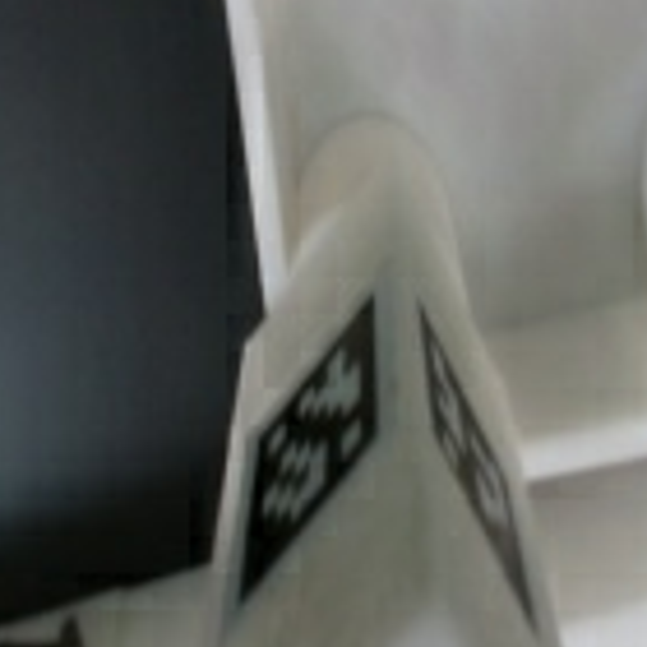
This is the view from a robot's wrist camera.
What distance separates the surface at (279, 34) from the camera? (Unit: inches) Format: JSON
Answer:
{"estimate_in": 5.3}
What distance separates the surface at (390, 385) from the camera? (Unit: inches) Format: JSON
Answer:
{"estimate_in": 3.2}
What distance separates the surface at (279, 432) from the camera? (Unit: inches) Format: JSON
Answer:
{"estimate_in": 3.7}
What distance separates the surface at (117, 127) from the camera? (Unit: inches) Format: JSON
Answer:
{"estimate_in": 5.6}
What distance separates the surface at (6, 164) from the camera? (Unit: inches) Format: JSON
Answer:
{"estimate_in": 5.7}
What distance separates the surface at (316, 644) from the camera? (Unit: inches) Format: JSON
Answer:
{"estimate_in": 2.6}
